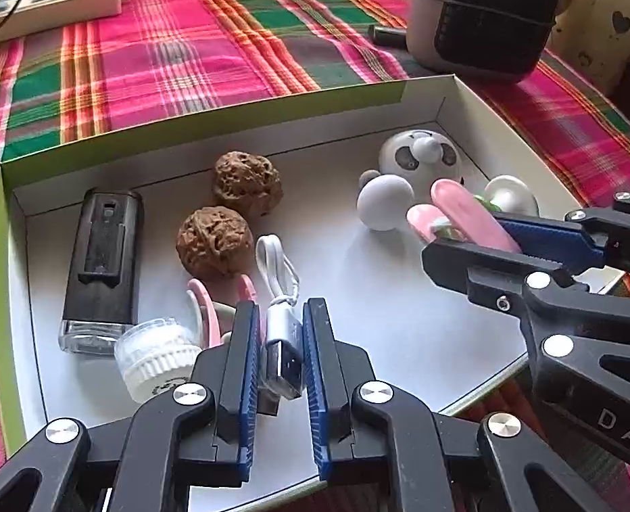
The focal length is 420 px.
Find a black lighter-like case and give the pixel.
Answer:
(103,259)

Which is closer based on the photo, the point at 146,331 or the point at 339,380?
the point at 339,380

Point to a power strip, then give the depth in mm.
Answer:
(59, 7), 245 mm

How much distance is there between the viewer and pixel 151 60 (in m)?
0.237

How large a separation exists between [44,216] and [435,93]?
21.6cm

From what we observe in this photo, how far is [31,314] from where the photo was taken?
5.30 inches

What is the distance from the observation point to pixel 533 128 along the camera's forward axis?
0.267m

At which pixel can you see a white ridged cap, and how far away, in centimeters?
(150,354), 11.2 centimeters

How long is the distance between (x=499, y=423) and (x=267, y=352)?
0.206ft

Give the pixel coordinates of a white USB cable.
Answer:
[278, 286]

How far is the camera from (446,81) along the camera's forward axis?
0.217 metres

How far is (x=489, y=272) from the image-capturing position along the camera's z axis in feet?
0.412

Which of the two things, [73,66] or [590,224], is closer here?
[590,224]

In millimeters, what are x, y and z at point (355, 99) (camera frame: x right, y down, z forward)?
(21, -77, 198)

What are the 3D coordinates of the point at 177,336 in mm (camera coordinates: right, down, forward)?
(-41, 25, 120)

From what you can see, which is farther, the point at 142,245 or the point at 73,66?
the point at 73,66

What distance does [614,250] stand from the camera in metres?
0.123

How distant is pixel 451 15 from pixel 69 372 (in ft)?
0.967

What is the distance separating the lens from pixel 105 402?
0.124 metres

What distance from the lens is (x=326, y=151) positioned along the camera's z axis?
0.209 metres

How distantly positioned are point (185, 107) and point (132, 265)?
0.115 m
